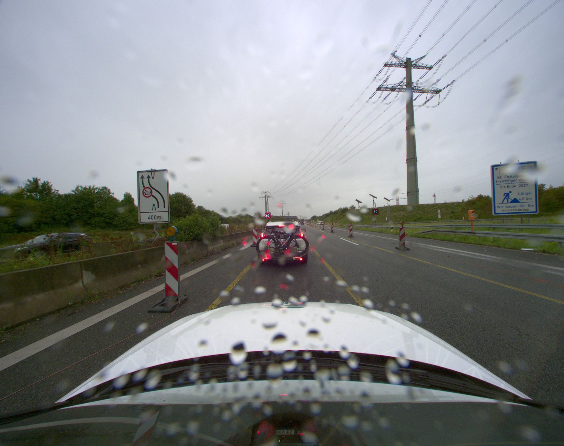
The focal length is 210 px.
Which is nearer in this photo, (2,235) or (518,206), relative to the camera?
(518,206)

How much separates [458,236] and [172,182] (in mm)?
18022

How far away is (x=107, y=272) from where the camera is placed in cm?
485

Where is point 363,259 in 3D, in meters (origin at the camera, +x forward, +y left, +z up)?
(8.26, -3.04, -1.46)

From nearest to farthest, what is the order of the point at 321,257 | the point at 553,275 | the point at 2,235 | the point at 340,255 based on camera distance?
the point at 553,275, the point at 321,257, the point at 340,255, the point at 2,235

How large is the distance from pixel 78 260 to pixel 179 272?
7.76 ft

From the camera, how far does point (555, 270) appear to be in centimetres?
597

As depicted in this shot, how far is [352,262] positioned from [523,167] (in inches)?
786

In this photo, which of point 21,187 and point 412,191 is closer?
point 21,187

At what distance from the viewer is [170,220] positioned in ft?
26.4

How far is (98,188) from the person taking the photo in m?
51.3

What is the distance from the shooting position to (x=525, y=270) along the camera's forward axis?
6.10 m

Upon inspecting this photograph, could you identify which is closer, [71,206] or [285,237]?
[285,237]

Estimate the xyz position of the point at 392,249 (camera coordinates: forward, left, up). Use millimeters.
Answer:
(11116, -5606, -1443)

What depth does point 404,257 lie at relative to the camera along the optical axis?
8525 millimetres

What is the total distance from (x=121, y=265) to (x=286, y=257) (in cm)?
431

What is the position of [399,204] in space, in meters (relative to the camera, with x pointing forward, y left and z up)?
(68.47, -36.81, 5.55)

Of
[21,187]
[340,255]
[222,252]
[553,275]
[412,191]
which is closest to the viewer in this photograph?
[553,275]

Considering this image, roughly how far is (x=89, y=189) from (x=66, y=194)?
169 inches

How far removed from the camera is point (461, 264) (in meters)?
6.98

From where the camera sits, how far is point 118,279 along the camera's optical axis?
5.06 m

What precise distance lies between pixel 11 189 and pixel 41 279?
65861 millimetres

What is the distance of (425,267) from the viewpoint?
6.66m
